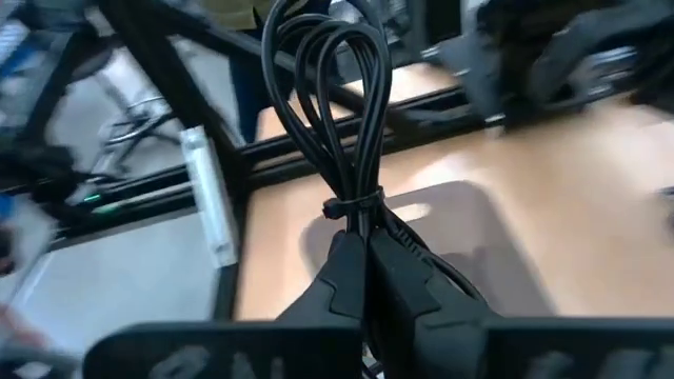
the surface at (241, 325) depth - 3.4 centimeters
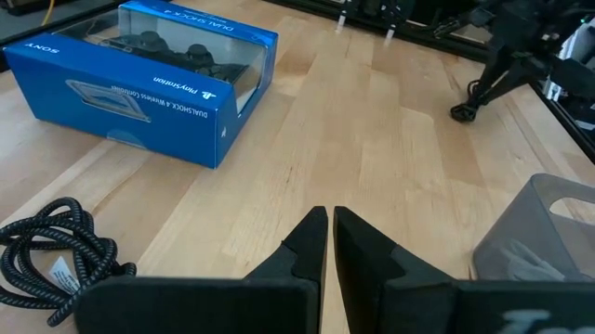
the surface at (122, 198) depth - 23.5 centimeters
